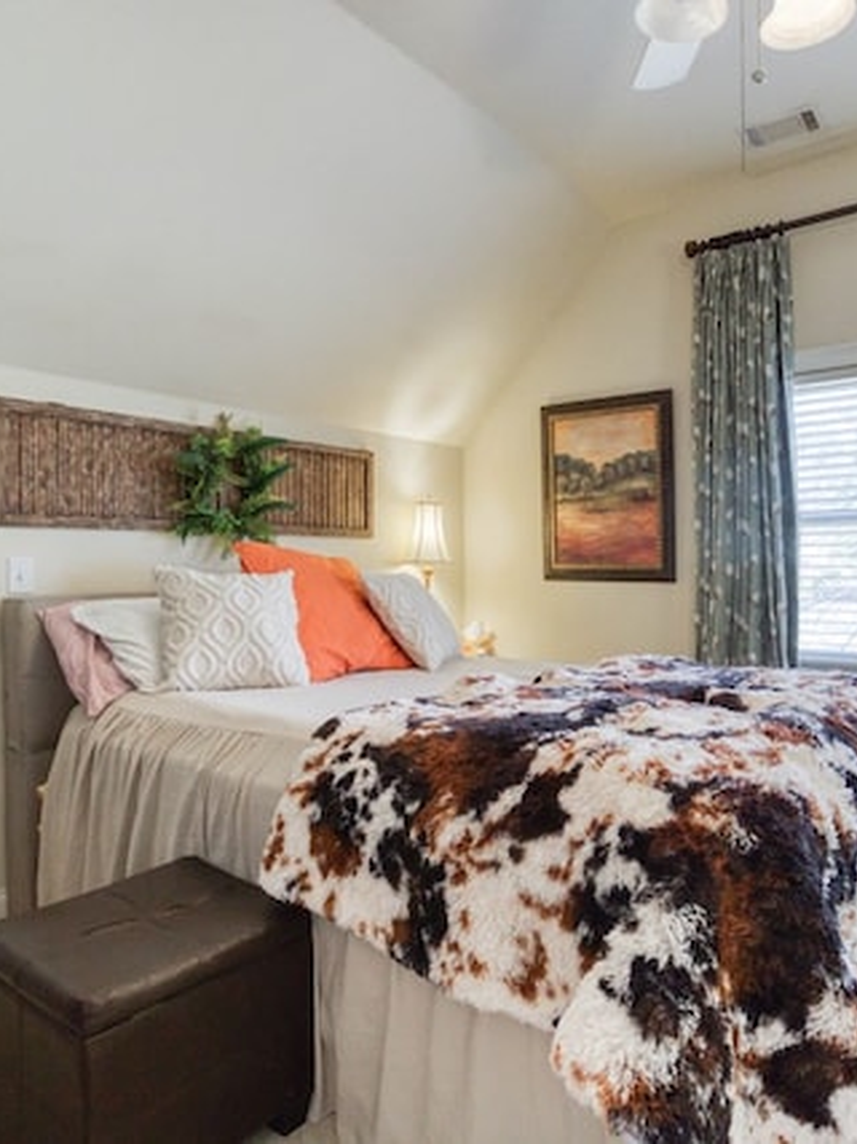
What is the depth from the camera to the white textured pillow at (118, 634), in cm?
243.9
